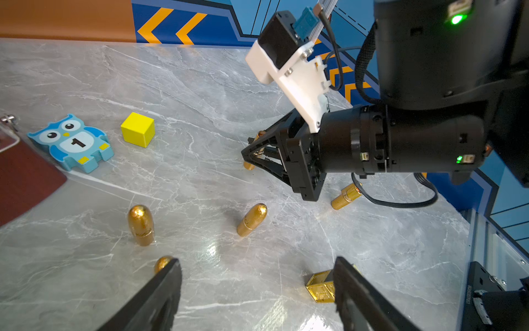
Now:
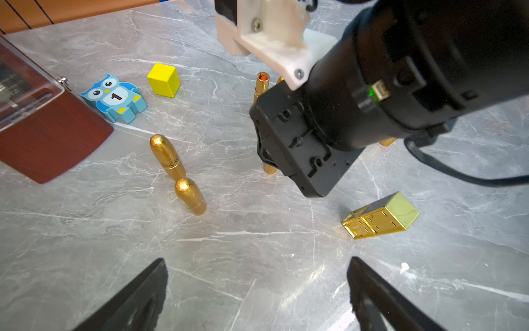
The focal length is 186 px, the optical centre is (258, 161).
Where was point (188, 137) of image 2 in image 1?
[160, 193]
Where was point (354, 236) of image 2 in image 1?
[316, 299]
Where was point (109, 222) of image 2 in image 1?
[46, 305]
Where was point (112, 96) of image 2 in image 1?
[73, 141]
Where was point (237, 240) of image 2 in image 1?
[208, 315]
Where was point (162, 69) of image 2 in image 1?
[140, 120]
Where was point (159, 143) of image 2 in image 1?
[140, 214]
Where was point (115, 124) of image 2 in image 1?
[69, 173]
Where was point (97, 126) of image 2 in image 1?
[47, 177]
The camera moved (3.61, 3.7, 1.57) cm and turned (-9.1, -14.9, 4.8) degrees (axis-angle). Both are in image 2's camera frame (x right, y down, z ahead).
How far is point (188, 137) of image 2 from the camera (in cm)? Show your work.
In image 1: (160, 193)
Lens distortion: small
With the camera's turn undone = (160, 193) rotated by (9.1, 14.9, -4.8) degrees = (218, 167)
Shift in x = 218 - 188 = 30 px
Pixels from centre = 218 - 258 = -40 px
Depth = (focal length * move right - pixels from centre * move ahead) / shift = (186 * 3.61 - (-40) * 1.57) / 30 = (671.46 - (-62.8)) / 30 = 734.26 / 30 = 24.5 cm
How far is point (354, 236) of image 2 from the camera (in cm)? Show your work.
In image 1: (316, 299)
Lens distortion: small, but non-square pixels can throw off triangulation
Depth by eye ~ 21.5 cm
